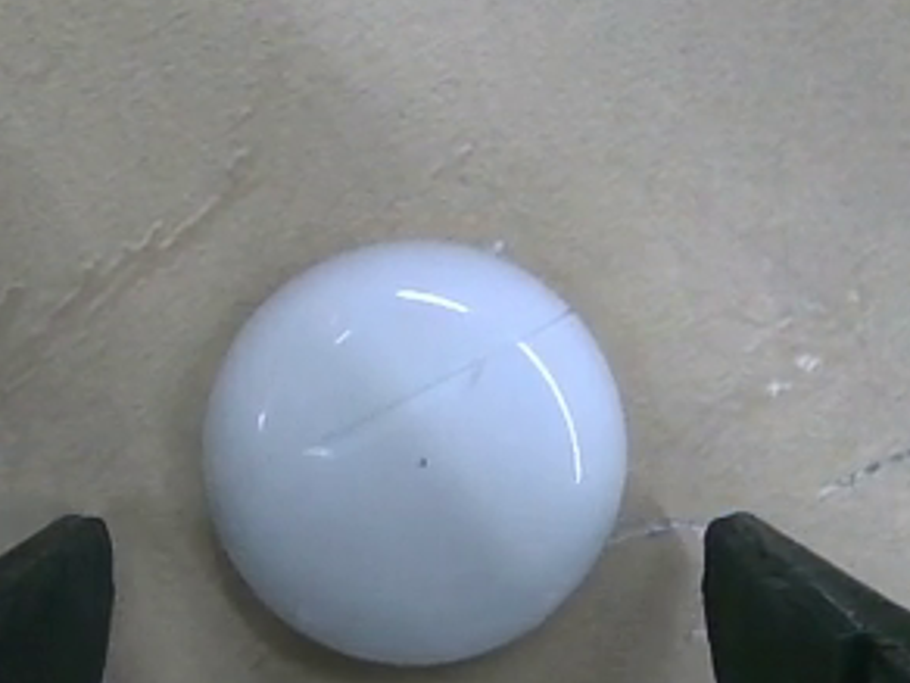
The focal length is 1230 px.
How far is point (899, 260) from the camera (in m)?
0.160
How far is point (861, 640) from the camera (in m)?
0.100
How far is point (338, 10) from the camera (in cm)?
15.2
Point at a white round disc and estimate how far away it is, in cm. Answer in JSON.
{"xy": [412, 447], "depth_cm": 14.2}
